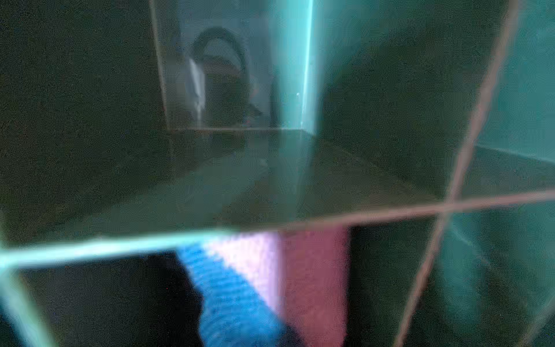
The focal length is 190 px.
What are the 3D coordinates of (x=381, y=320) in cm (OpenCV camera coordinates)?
(3.6, 4.6, 6.3)

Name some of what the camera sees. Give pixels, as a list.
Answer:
- purple sock (240,285)

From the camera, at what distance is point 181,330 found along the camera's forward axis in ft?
0.240

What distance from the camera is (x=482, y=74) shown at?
40 millimetres

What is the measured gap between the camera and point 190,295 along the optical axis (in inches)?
2.82

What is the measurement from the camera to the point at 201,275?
0.208ft

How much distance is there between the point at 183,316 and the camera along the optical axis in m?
0.073

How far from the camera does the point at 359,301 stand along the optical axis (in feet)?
0.235

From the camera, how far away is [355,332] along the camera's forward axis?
0.069m

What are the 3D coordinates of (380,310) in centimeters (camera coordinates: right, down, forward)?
(3.5, 4.3, 6.2)

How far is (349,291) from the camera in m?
0.074
